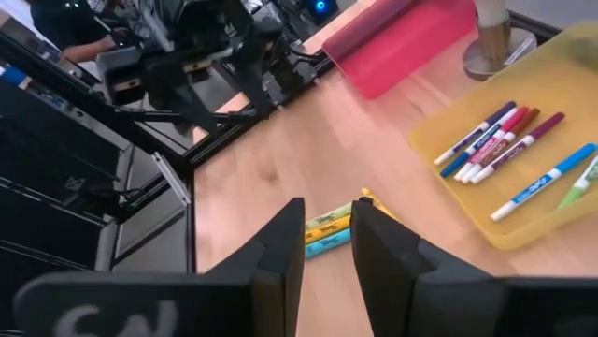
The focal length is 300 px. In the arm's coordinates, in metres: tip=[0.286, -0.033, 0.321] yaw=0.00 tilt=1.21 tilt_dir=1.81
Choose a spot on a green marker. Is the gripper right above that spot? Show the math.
Green marker: at (576, 188)
Spot straight below the gripper: below the picture
Gap right in the picture ≈ 0.168 m
Gap up in the picture ≈ 0.150 m
Picture right, in the arm's axes = (cos(yaw), sin(yaw)) = (cos(0.00), sin(0.00)) = (1.000, 0.000)
Picture up, in the arm's axes = (-sin(yaw), cos(yaw)) = (0.000, 1.000)
Move = gap right · picture right + gap up · picture up = 0.168 · (1.000, 0.000) + 0.150 · (0.000, 1.000) = (0.168, 0.150) m
New position = tip + move = (0.286, -0.033) + (0.168, 0.150) = (0.454, 0.117) m
Length of the move = √(0.168² + 0.150²) = 0.225 m
Lined up (within 0.02 m)? 0.225 ≥ 0.02, so no
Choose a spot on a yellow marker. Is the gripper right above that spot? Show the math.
Yellow marker: at (333, 227)
Spot straight below the gripper: below the picture
Gap right in the picture ≈ -0.122 m
Gap up in the picture ≈ 0.197 m
Picture right, in the arm's axes = (cos(yaw), sin(yaw)) = (cos(0.00), sin(0.00)) = (1.000, 0.000)
Picture up, in the arm's axes = (-sin(yaw), cos(yaw)) = (0.000, 1.000)
Move = gap right · picture right + gap up · picture up = -0.122 · (1.000, 0.000) + 0.197 · (0.000, 1.000) = (-0.122, 0.197) m
New position = tip + move = (0.286, -0.033) + (-0.122, 0.197) = (0.164, 0.164) m
Length of the move = √((-0.122)² + 0.197²) = 0.232 m
Lined up (within 0.02 m)? 0.232 ≥ 0.02, so no
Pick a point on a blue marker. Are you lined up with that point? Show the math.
Blue marker: at (584, 153)
Spot straight below the gripper: below the picture
Gap right in the picture ≈ 0.196 m
Gap up in the picture ≈ 0.187 m
Picture right, in the arm's axes = (cos(yaw), sin(yaw)) = (cos(0.00), sin(0.00)) = (1.000, 0.000)
Picture up, in the arm's axes = (-sin(yaw), cos(yaw)) = (0.000, 1.000)
Move = gap right · picture right + gap up · picture up = 0.196 · (1.000, 0.000) + 0.187 · (0.000, 1.000) = (0.196, 0.187) m
New position = tip + move = (0.286, -0.033) + (0.196, 0.187) = (0.482, 0.154) m
Length of the move = √(0.196² + 0.187²) = 0.271 m
Lined up (within 0.02 m)? 0.271 ≥ 0.02, so no
